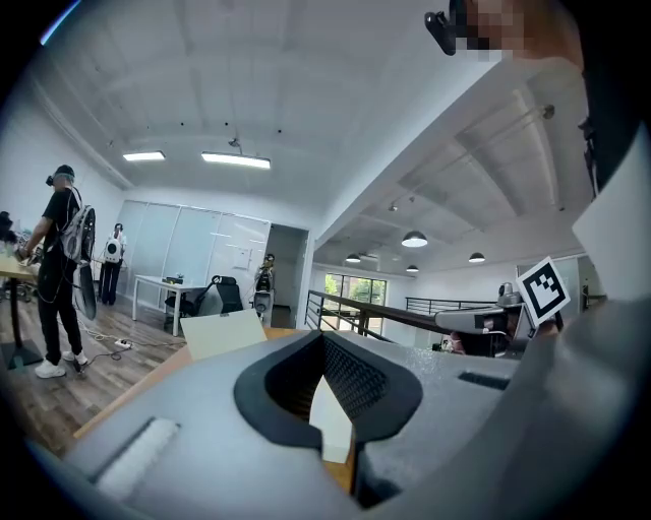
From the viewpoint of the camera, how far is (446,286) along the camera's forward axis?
18.349ft

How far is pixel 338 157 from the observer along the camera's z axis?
9.206 feet

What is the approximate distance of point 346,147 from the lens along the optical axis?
96.28 inches

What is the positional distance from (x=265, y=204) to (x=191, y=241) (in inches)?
72.56

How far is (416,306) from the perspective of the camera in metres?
6.96

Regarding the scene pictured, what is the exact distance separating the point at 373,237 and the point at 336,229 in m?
3.98

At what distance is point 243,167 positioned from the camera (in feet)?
10.10

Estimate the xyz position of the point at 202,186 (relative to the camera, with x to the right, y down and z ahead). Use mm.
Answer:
(-2843, -1670, 2907)

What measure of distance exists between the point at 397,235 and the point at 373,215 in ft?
5.83

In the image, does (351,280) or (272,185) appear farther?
(351,280)

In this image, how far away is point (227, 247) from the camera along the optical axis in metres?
2.92

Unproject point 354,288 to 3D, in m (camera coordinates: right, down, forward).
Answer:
(1.546, 1.587, 7.226)

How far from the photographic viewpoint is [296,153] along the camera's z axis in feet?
9.21

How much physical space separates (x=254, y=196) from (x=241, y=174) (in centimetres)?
73.3

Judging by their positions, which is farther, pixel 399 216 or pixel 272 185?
pixel 399 216

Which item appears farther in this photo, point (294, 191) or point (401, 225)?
point (401, 225)

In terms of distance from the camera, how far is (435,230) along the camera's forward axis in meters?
4.77

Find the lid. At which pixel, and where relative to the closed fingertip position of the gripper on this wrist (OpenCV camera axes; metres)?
(222,332), offset (-0.313, 0.180, 0.279)
